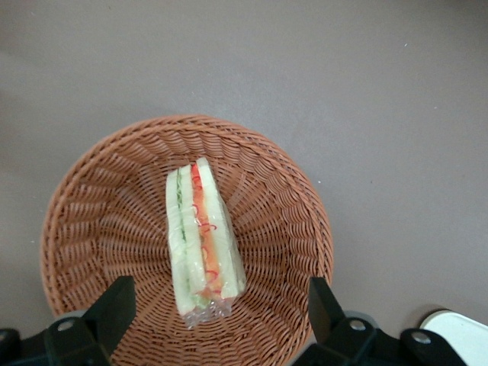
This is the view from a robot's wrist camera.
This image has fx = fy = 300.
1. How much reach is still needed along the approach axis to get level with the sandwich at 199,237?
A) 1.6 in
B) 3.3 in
B) 3.3 in
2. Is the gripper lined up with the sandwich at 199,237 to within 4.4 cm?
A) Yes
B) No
A) Yes
